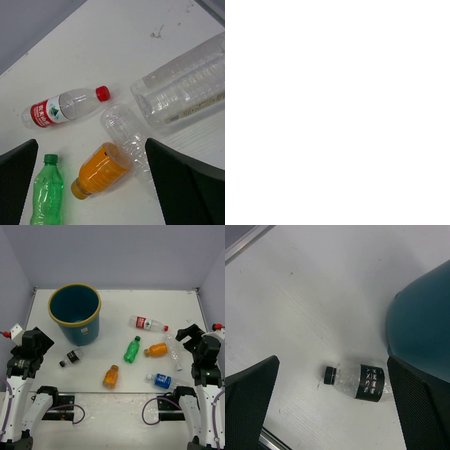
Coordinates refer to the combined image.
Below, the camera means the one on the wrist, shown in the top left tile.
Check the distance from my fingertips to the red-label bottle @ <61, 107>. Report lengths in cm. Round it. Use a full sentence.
Right now, the red-label bottle @ <61, 107> is 26 cm from the gripper tips.

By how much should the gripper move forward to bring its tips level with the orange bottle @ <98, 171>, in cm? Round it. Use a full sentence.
Ignoring sideways offset, the orange bottle @ <98, 171> is ahead of the fingertips along the gripper's pointing direction by 5 cm.

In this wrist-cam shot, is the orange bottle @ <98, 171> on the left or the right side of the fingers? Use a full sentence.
In the photo, the orange bottle @ <98, 171> is found to the right of the gripper.

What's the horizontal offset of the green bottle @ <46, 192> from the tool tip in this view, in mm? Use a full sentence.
The left/right gap between the gripper fingers and the green bottle @ <46, 192> measures 94 mm to the left.

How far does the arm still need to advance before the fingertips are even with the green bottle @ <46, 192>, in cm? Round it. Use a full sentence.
Along where the gripper points, the separation between its tips and the green bottle @ <46, 192> is 4 cm.

